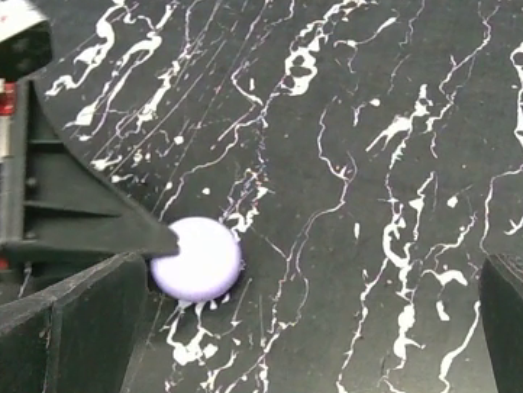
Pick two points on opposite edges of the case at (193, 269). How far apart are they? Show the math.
True size ~ 4.8 cm
Edge pixels: (178, 299), (218, 222)
Size in the image = sqrt((218 - 178)**2 + (299 - 222)**2) = 87 px
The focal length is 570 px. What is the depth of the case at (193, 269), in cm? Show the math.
Distance = focal length * true size / size in the image = 570 * 4.8 / 87 = 31.4 cm
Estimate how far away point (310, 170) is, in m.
0.364
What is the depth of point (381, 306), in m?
0.314
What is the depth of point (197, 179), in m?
0.372
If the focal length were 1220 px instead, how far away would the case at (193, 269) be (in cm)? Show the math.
Distance = focal length * true size / size in the image = 1220 * 4.8 / 87 = 67.3 cm
